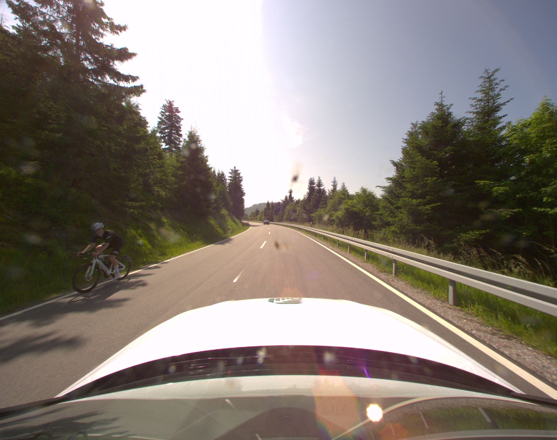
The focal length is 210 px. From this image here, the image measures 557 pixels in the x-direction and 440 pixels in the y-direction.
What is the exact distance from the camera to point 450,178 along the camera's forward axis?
38.1 ft

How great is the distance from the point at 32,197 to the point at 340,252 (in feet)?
41.9

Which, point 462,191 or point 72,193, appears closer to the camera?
point 72,193

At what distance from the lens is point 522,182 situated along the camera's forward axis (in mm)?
10363

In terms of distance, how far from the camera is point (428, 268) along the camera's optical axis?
171 inches

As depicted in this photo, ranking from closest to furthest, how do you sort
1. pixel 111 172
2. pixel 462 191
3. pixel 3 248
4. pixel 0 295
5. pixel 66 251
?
pixel 0 295, pixel 3 248, pixel 66 251, pixel 111 172, pixel 462 191

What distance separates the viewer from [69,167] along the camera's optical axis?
11905 mm

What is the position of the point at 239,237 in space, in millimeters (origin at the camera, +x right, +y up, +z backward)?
(-3961, -1740, -19336)

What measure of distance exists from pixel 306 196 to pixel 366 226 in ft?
108

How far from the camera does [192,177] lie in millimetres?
21408

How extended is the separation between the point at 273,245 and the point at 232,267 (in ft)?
19.6

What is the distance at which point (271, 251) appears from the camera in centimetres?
1028

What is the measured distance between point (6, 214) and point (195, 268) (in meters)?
6.81

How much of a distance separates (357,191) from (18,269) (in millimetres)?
30787

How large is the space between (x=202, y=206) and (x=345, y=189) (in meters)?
30.3

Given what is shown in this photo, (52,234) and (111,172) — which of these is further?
(111,172)

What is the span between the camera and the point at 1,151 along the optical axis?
893 cm

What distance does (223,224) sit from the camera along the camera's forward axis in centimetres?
3167

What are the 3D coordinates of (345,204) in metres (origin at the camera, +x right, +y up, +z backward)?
(9.80, 2.27, -32.67)

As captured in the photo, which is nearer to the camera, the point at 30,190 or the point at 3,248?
the point at 3,248

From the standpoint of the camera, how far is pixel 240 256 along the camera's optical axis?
8796 millimetres

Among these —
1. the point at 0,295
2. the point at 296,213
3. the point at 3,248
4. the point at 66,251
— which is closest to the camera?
the point at 0,295

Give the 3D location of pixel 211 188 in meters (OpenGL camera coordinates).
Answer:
(-7.81, 3.22, -22.83)
